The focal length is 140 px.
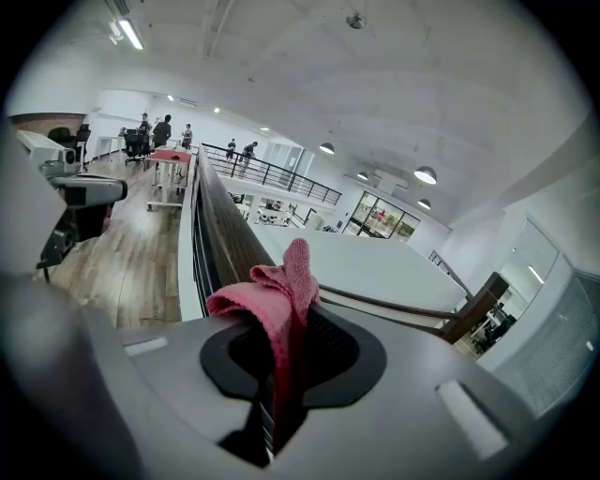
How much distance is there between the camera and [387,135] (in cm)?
284.9

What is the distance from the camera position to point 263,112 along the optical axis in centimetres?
310.8

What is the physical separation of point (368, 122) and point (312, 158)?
2.52 meters

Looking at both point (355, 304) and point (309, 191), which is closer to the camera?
point (355, 304)

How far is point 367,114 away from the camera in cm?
255.4

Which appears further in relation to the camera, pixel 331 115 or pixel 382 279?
pixel 331 115

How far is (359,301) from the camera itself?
48.29 inches

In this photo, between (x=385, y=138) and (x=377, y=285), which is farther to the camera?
(x=385, y=138)

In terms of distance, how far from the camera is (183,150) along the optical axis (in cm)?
196.6

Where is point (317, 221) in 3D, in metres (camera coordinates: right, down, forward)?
(0.837, -0.696, 7.269)

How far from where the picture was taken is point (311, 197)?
5.88 metres

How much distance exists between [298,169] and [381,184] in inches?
126.64

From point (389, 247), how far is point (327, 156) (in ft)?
17.16

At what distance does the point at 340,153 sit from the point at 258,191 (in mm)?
3566

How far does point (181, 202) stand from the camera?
164.7cm

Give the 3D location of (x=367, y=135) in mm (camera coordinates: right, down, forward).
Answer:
(1913, -2861, 3320)

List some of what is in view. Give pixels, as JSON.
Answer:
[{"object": "handrail", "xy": [219, 225]}, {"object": "cloth", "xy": [281, 290]}]

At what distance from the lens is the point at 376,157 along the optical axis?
4240 millimetres
